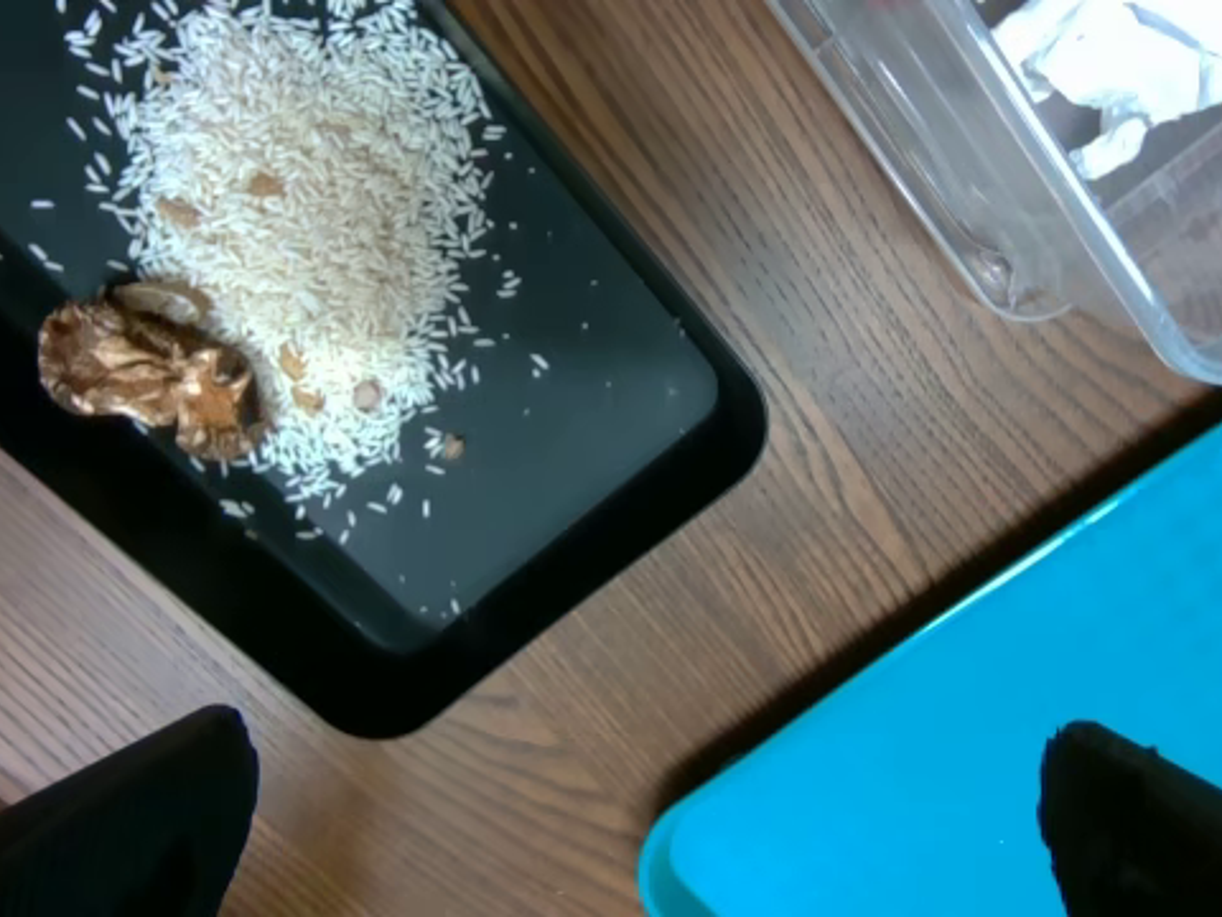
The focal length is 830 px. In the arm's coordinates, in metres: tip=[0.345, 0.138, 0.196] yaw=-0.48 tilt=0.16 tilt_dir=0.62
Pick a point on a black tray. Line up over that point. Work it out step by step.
Black tray: at (612, 444)
Where the gripper would land: (610, 378)
Offset right in the image ≈ 0.000 m
Offset up in the image ≈ -0.025 m
Image right, in the arm's axes = (cos(yaw), sin(yaw)) = (cos(-0.48), sin(-0.48)) = (0.887, -0.462)
Image up, in the arm's axes = (-sin(yaw), cos(yaw)) = (0.462, 0.887)
Move = offset right · image right + offset up · image up = 0.000 · (0.887, -0.462) + (-0.025) · (0.462, 0.887) = (-0.012, -0.022) m
Goal = tip + move = (0.345, 0.138) + (-0.012, -0.022) = (0.333, 0.116) m
Length of the move = √((-0.012)² + (-0.022)²) = 0.025 m
Lined up before moving (within 0.02 m)? 0.025 ≥ 0.02, so no
